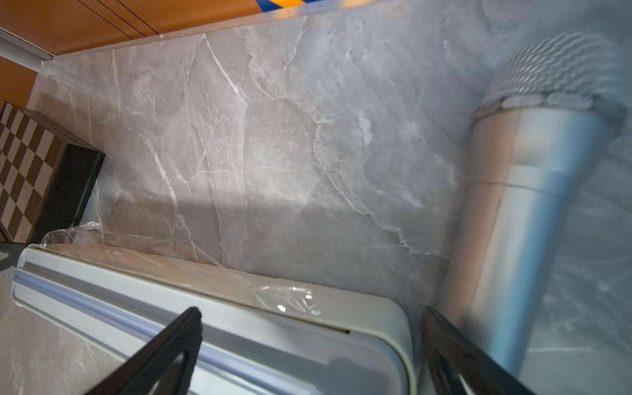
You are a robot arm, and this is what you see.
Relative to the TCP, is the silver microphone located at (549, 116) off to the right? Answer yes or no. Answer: Yes.
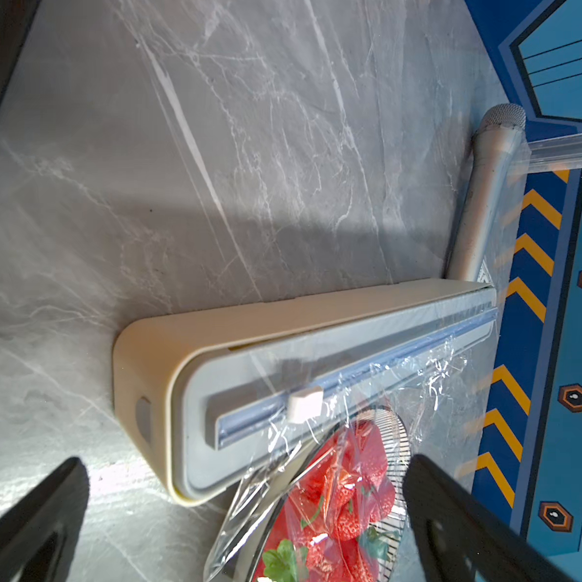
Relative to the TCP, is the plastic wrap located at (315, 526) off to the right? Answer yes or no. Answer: Yes.
